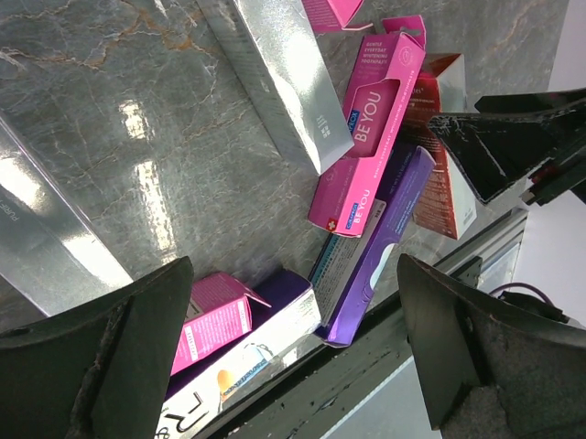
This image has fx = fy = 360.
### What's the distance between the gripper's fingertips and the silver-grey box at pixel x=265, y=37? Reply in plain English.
Approximately 12.1 cm.

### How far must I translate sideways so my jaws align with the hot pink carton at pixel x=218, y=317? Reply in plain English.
5.0 cm left, more or less.

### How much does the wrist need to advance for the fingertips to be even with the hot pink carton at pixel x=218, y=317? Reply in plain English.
About 1.9 cm, forward only.

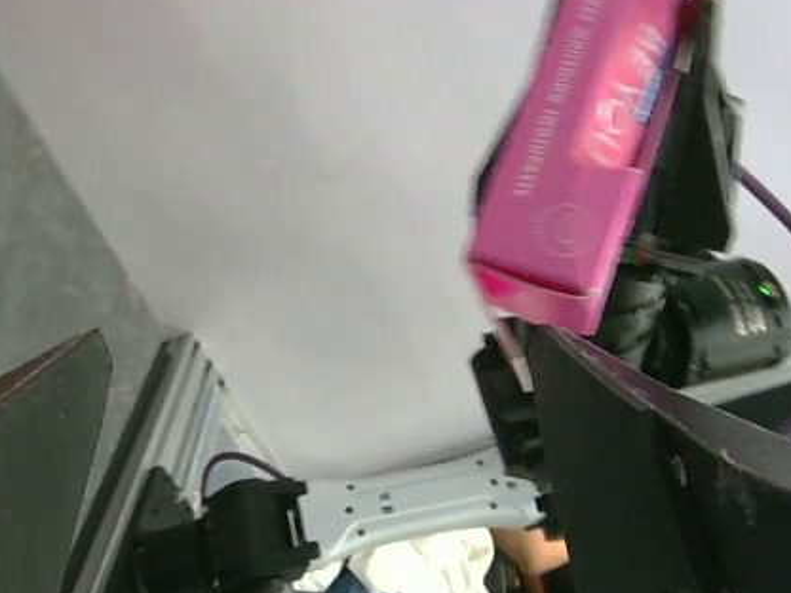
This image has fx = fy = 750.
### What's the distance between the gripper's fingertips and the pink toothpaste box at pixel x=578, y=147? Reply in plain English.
Approximately 8.5 cm.

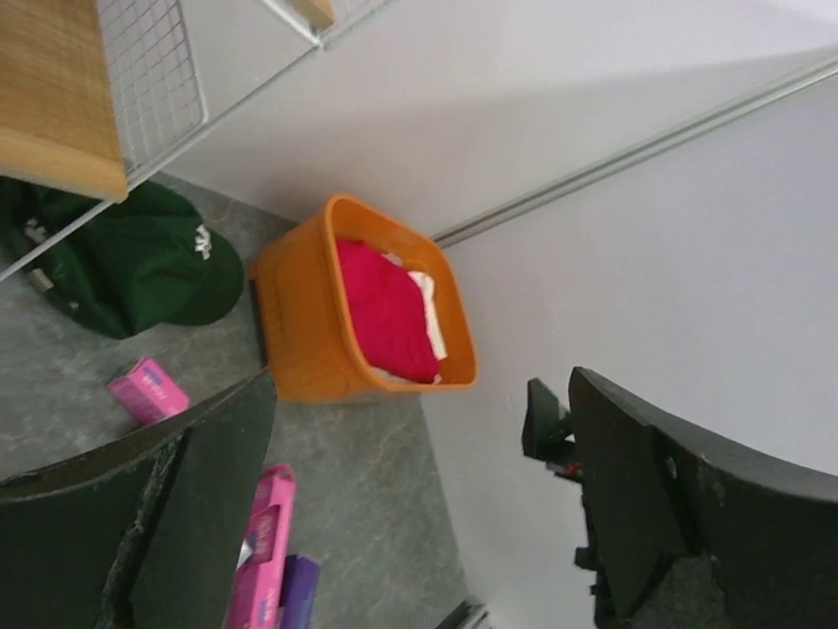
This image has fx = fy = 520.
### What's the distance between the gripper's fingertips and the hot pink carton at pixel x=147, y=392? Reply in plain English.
Approximately 44.8 cm.

